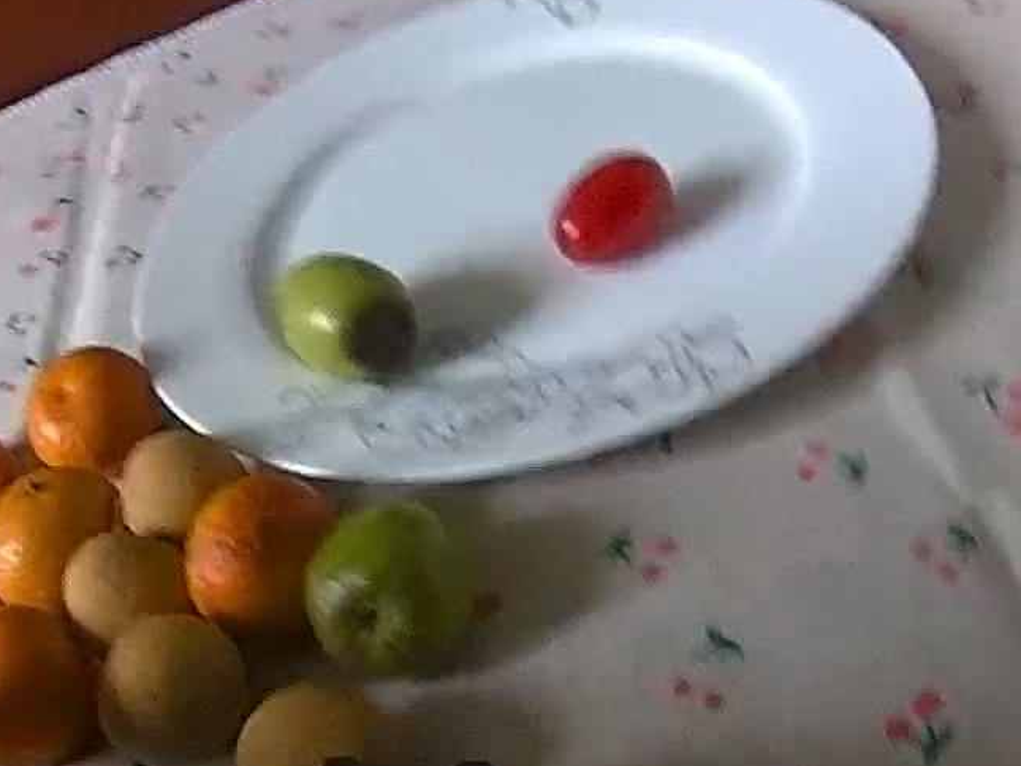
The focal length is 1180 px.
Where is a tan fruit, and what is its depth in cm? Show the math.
Location: (173, 687)
Opposite edges: (100, 686), (247, 686)
Size in the image = 247 − 100 = 147 px
Physical size ≈ 2.6 cm
Distance = focal length × physical size / size in the image = 1180 × 2.6 / 147 = 20.9 cm
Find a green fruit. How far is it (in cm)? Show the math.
Location: (349, 315)
Opposite edges: (346, 255), (346, 377)
Size in the image = 377 − 255 = 122 px
Physical size ≈ 2.6 cm
Distance = focal length × physical size / size in the image = 1180 × 2.6 / 122 = 25.1 cm
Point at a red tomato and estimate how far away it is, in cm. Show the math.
Location: (613, 208)
Opposite edges: (580, 177), (649, 246)
Size in the image = √((649 − 580)² + (246 − 177)²) = 98 px
Physical size ≈ 2.2 cm
Distance = focal length × physical size / size in the image = 1180 × 2.2 / 98 = 26.5 cm
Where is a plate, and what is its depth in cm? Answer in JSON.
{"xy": [428, 151], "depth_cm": 31.6}
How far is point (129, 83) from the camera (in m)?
0.428
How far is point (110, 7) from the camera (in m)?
0.429
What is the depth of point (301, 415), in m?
0.248
